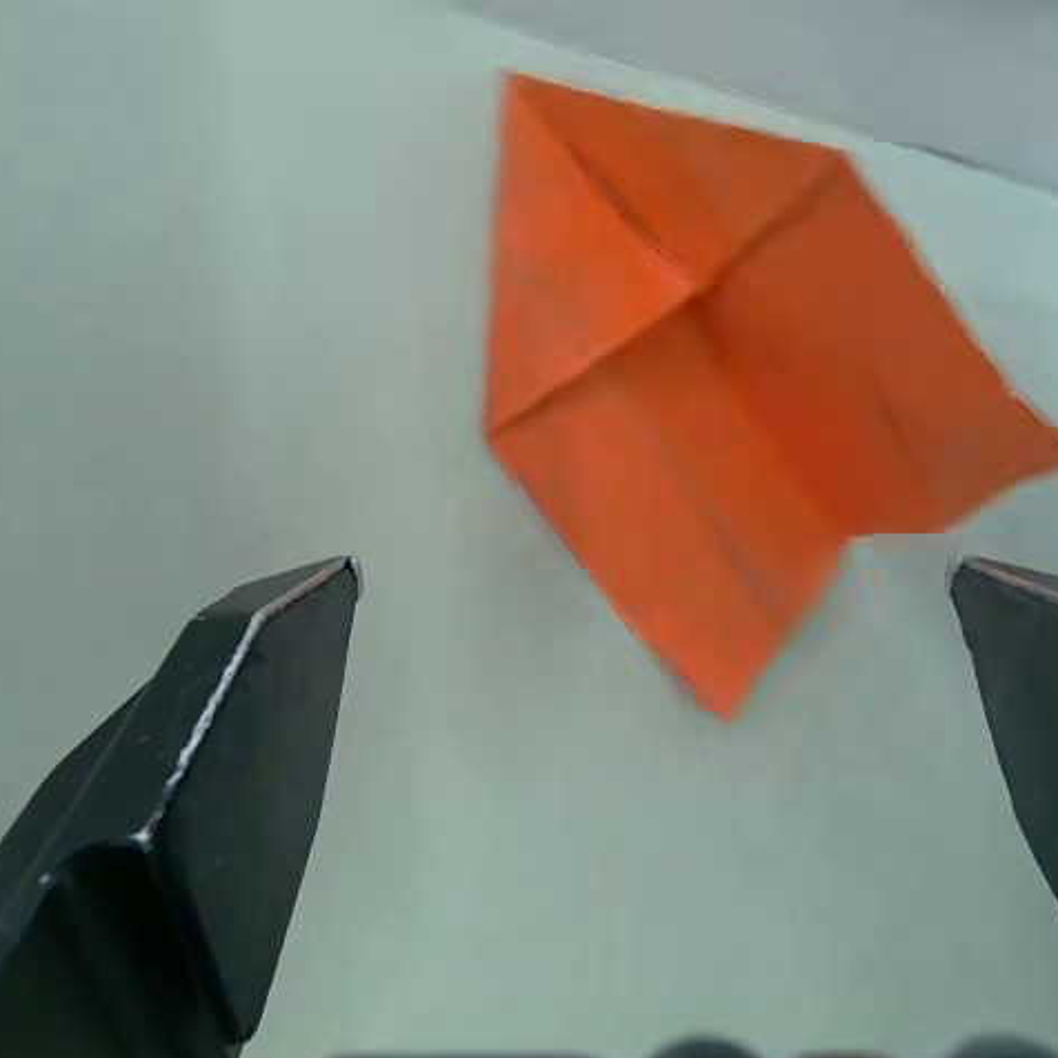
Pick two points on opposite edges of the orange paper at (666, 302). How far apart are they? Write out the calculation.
Real size ≈ 14.7 cm
Opposite edges: (505, 104), (854, 534)
Apparent size = √((854 - 505)² + (534 - 104)²) = 554 px
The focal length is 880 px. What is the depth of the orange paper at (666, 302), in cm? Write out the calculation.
Distance = focal length · real size / apparent size = 880 · 14.7 / 554 = 23.4 cm
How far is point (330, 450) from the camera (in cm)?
18.0
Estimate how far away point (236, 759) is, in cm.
6.8
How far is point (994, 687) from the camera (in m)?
0.093
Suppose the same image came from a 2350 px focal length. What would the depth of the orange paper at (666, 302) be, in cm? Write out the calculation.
Distance = focal length · real size / apparent size = 2350 · 14.7 / 554 = 62.4 cm
